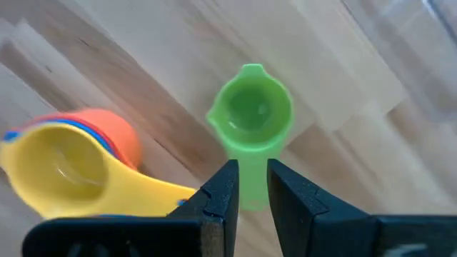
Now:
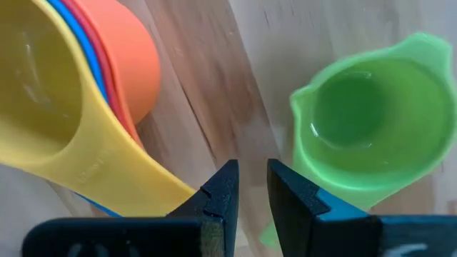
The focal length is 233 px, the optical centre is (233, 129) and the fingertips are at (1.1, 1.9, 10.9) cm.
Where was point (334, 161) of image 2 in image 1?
[252, 138]
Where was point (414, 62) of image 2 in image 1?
[252, 76]
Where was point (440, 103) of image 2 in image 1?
[276, 88]
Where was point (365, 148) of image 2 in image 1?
[266, 124]
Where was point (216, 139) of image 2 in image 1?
[189, 162]
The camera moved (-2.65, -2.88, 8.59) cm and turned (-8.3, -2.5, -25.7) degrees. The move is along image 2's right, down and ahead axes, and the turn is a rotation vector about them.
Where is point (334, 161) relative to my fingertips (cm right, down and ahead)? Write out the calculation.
Same point in image 1: (252, 138)
Lens distortion: small
Corrected for the turn = (252, 138) rotated by (8.3, 2.5, 25.7) degrees = (264, 115)
Disparity in x = 264 − 334 = -70 px
Pixels from centre = 264 − 233 = 31 px
Depth = (focal length × move right − pixels from centre × move ahead) ÷ disparity = (233 × (-2.65) − 31 × 8.59) ÷ (-70) = (-617.45 − 266.29) ÷ (-70) = -883.74 ÷ (-70) = 12.6 cm
Right of the camera = (x − centre x) × depth ÷ focal length = (334 − 233) × 12.6 ÷ 233 = 5.5 cm
Down from the camera = (y − centre y) × depth ÷ focal length = (161 − 129) × 12.6 ÷ 233 = 1.7 cm
From the fingertips = (right, down, depth) − fingertips = (5.5, 1.7, 12.6) − (1.1, 1.9, 10.9) = (4.4, -0.2, 1.7) cm
Between the fingers? no
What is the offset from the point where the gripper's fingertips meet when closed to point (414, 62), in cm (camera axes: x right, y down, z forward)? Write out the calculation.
Same point in image 1: (252, 76)
Lens distortion: small
Corrected for the turn = (252, 76) rotated by (8.3, 2.5, 25.7) degrees = (293, 56)
Disparity in x = 293 − 414 = -121 px
Pixels from centre = 293 − 233 = 60 px
Depth = (focal length × move right − pixels from centre × move ahead) ÷ disparity = (233 × (-2.65) − 60 × 8.59) ÷ (-121) = (-617.45 − 515.4) ÷ (-121) = -1132.85 ÷ (-121) = 9.4 cm
Right of the camera = (x − centre x) × depth ÷ focal length = (414 − 233) × 9.4 ÷ 233 = 7.3 cm
Down from the camera = (y − centre y) × depth ÷ focal length = (62 − 129) × 9.4 ÷ 233 = -2.7 cm
From the fingertips = (right, down, depth) − fingertips = (7.3, -2.7, 9.4) − (1.1, 1.9, 10.9) = (6.2, -4.6, -1.5) cm
Between the fingers? no
